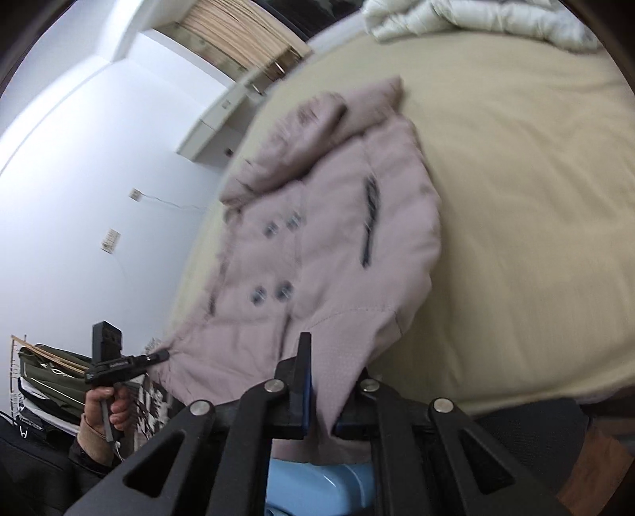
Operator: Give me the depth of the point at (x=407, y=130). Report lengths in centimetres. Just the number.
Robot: 25.1
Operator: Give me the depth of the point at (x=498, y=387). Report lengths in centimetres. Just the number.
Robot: 12.1
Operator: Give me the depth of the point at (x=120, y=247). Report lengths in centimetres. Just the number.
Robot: 127.9
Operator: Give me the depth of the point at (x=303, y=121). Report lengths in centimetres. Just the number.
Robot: 37.6
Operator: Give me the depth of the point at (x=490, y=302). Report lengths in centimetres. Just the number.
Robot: 14.9
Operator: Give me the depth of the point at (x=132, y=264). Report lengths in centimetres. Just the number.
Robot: 134.1
